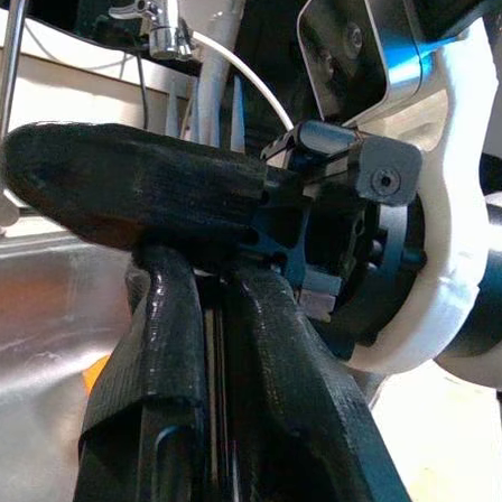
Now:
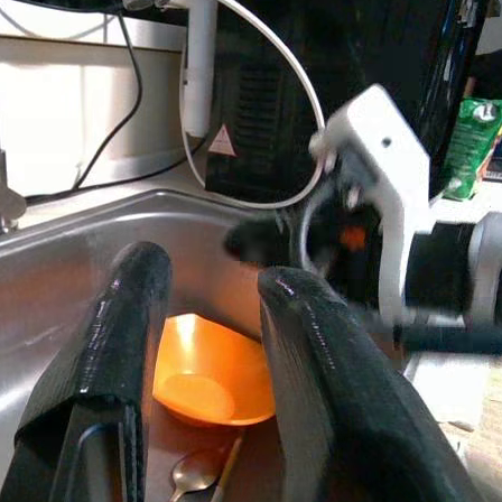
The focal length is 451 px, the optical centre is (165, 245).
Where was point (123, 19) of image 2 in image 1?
[141, 61]
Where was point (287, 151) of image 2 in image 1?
hidden
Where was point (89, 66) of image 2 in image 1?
[101, 97]
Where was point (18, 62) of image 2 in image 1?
[37, 80]
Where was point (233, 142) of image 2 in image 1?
hidden
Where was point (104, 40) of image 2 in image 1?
[120, 76]
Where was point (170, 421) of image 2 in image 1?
hidden
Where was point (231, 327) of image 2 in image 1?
hidden
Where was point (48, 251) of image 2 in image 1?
[31, 263]
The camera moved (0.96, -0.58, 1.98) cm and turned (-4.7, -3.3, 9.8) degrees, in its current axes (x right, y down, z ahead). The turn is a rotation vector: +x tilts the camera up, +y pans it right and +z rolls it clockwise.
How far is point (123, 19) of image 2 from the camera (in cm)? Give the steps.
Same point in image 1: (141, 61)
Lens distortion: small
Corrected for the turn = (141, 61) rotated by (4.7, 3.3, -9.8) degrees = (131, 22)
Parallax in x = 131 - 123 = 8 px, too small to triangulate
Depth by eye: about 60.9 cm
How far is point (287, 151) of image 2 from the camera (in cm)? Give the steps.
Same point in image 1: hidden, so can't triangulate
Depth by eye: about 60.5 cm
